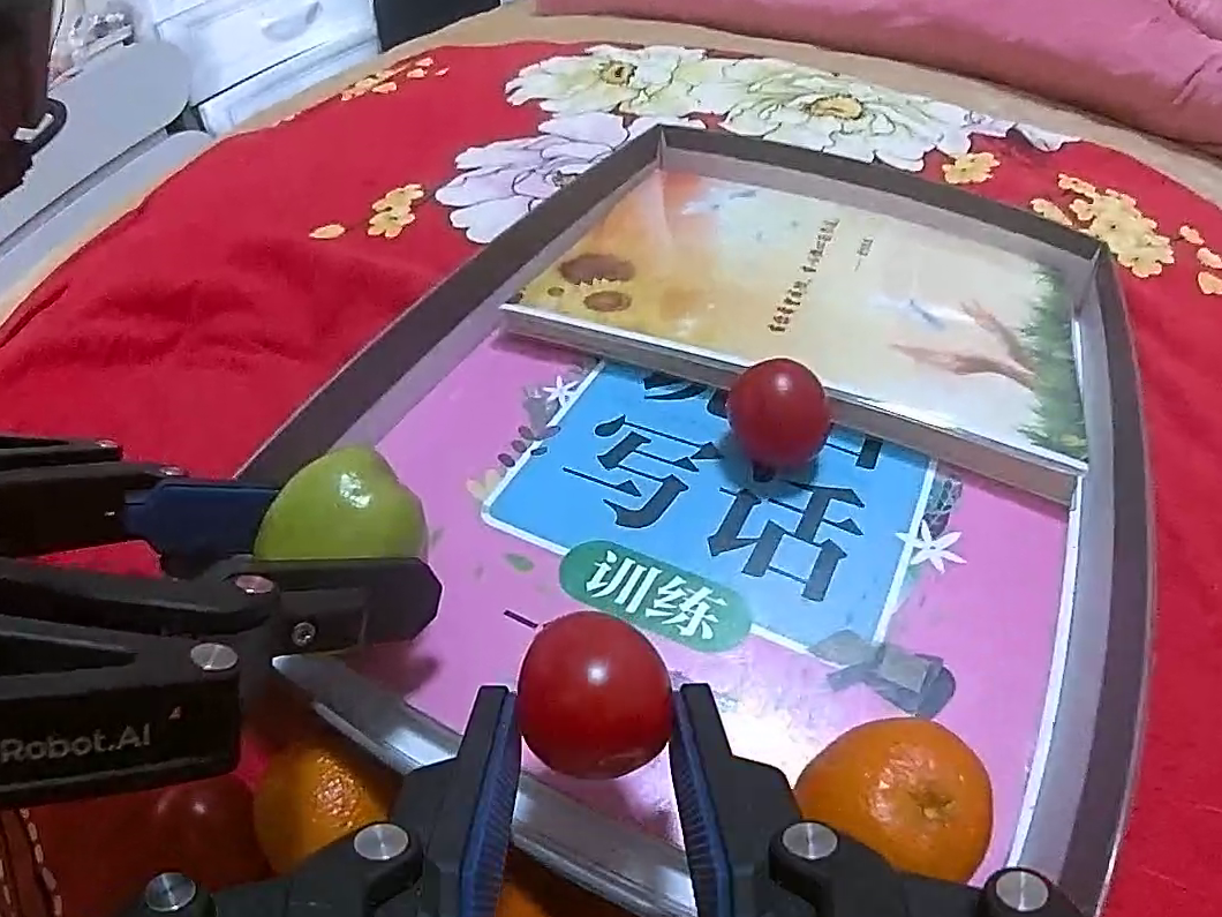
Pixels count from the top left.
<question>To bring the camera into contact with one of the pink book or the orange @ (896,795), which needs less travel?</question>
<answer>the orange</answer>
<question>A pointer held at the red tomato @ (594,696) should indicate the pink book. Which way in the image does it aim horizontally, right or left?</question>
<answer>right</answer>
<question>Which direction, left or right, would the red tomato @ (594,696) need to go to end up on the other side of the orange @ (896,795) as seen by the camera?</question>
<answer>right</answer>
<question>Would the pink book survive a crop that discards the left half of the image?</question>
<answer>yes</answer>
<question>Assuming the pink book and the red tomato @ (594,696) were identical in real size, which would cover more pixels, the pink book or the red tomato @ (594,696)?</question>
<answer>the red tomato</answer>
<question>Sweeping upward from the bottom border of the picture, would the pink book be reached after the orange @ (896,795)?</question>
<answer>yes</answer>
